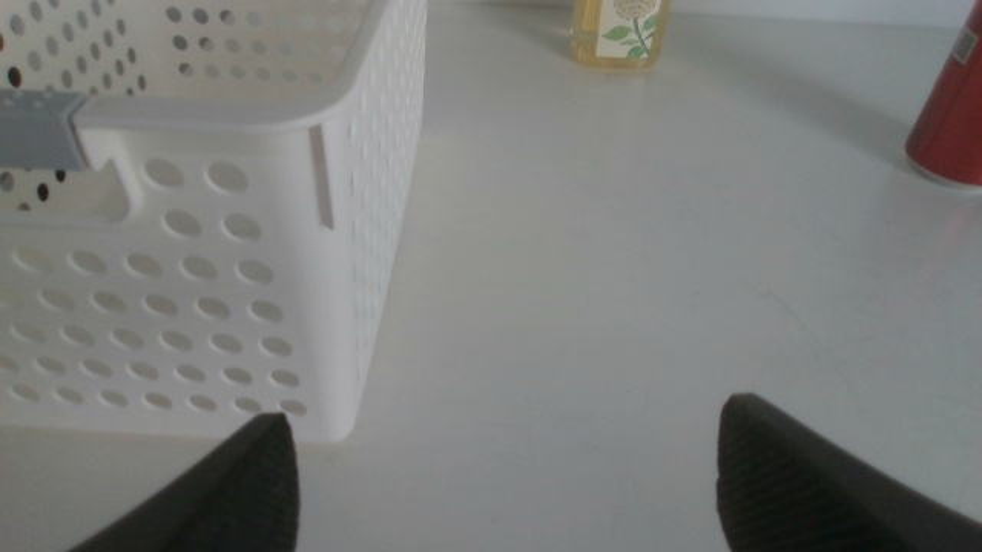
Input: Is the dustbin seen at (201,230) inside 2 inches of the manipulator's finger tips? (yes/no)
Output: No.
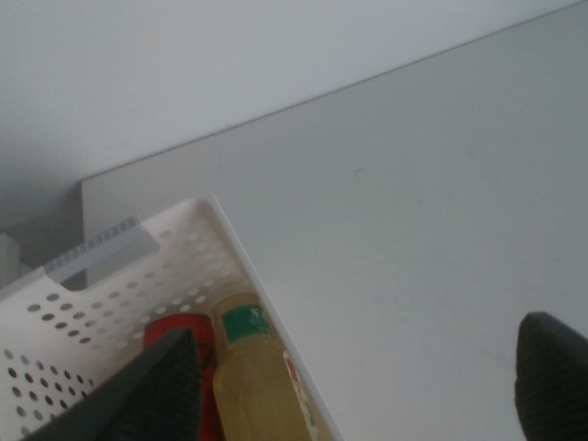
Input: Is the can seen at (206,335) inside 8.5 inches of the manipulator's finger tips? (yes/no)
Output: No.
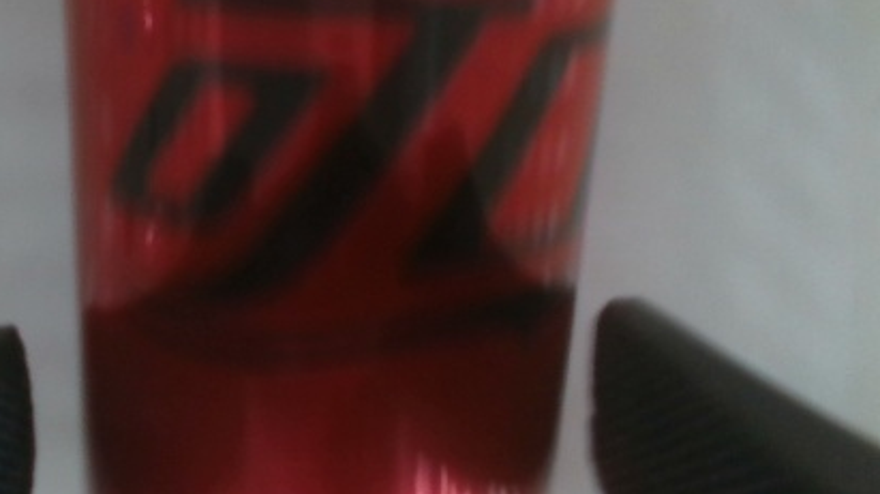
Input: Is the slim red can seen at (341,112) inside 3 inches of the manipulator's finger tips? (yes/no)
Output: Yes.
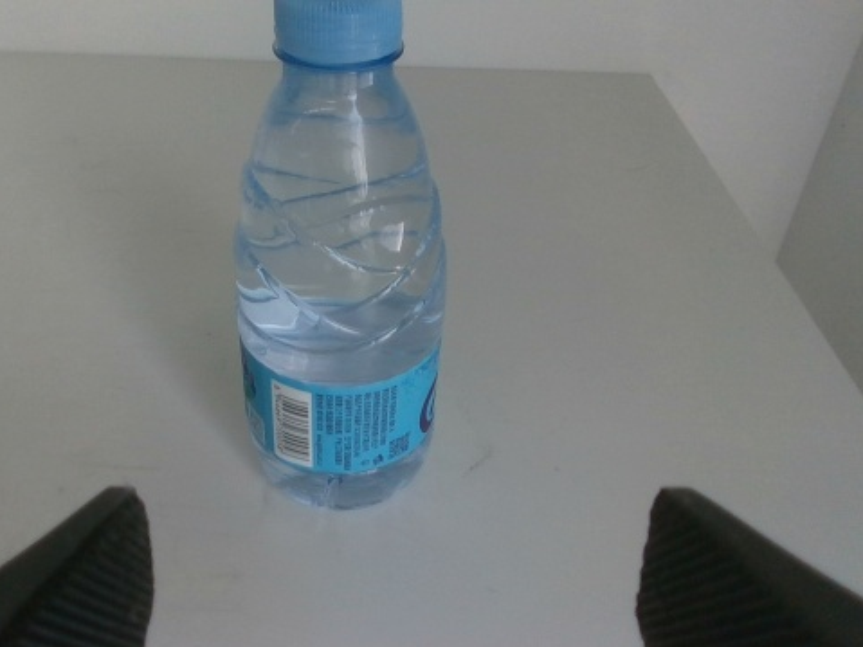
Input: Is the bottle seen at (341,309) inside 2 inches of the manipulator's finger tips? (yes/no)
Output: No.
